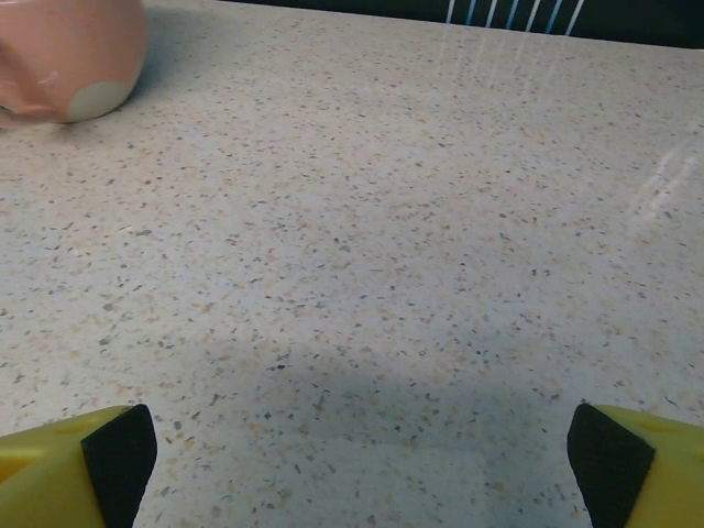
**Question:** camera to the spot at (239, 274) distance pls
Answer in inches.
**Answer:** 8in

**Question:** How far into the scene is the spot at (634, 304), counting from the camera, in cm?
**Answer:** 20cm

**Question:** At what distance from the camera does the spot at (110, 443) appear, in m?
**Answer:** 0.08m

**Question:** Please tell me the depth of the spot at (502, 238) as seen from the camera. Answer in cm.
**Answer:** 23cm

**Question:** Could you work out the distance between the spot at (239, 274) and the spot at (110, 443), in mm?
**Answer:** 128mm

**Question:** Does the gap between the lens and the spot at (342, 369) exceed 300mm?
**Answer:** nope

